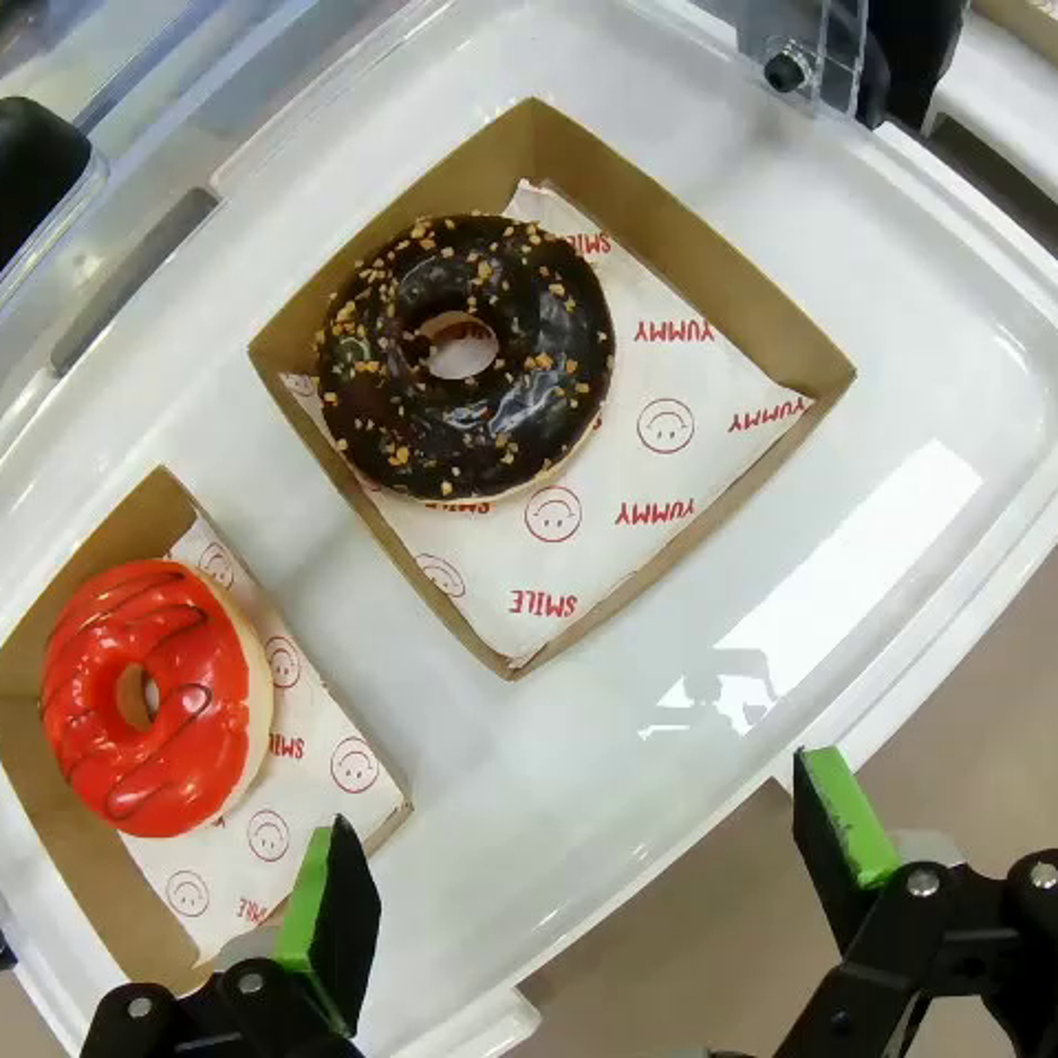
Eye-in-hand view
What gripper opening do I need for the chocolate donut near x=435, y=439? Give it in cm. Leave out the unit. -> 8.7
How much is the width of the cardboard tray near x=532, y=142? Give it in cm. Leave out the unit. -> 13.7
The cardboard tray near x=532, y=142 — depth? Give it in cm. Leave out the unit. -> 24.2
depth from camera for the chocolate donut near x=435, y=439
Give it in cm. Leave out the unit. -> 22.8
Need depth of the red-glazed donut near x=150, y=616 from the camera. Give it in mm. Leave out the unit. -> 239
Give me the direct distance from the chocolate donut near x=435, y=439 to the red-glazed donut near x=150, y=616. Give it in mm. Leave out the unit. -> 108
